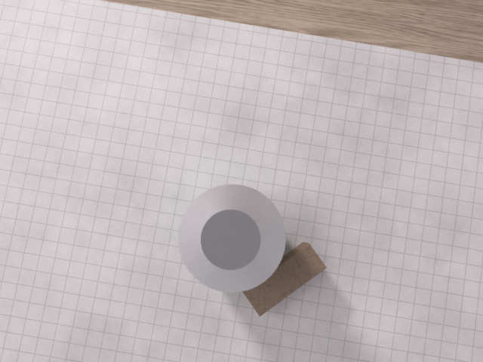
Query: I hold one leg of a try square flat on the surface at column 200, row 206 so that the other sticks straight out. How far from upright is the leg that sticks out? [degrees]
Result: 55°.
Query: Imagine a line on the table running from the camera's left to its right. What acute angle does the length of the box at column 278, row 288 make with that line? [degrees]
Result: 35°.
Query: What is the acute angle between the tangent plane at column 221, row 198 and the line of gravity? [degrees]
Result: 35°.
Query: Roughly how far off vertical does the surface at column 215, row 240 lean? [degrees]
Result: 90°.
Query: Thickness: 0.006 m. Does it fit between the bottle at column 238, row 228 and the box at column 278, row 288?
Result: No.
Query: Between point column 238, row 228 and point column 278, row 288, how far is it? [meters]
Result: 0.113 m.
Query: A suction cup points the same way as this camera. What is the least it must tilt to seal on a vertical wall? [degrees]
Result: 84°.
